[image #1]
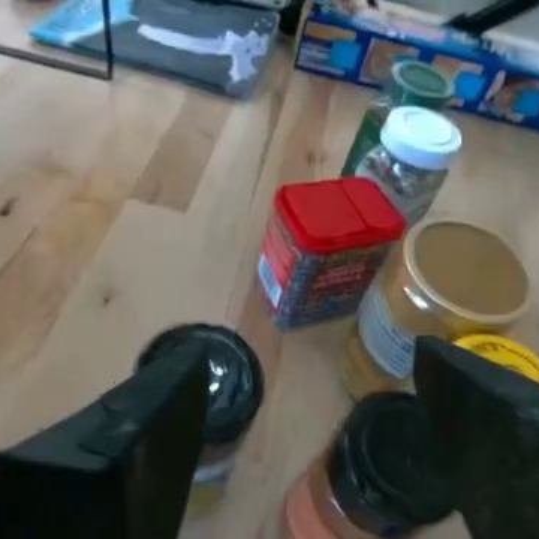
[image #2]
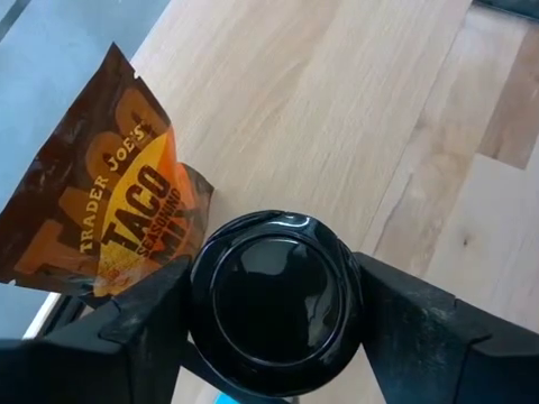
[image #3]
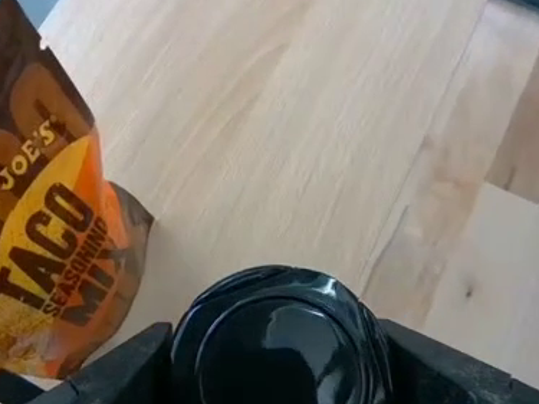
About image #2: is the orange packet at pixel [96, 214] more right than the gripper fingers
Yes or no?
no
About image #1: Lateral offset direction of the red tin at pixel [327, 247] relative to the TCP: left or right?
right
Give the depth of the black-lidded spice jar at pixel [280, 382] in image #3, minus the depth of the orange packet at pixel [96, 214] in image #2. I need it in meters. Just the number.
-0.037
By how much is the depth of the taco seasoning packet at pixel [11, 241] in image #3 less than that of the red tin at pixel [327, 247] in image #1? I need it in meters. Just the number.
0.135
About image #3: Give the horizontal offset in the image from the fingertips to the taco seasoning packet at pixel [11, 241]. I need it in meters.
left: 0.062
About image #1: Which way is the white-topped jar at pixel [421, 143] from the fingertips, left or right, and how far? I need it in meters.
right: 0.078
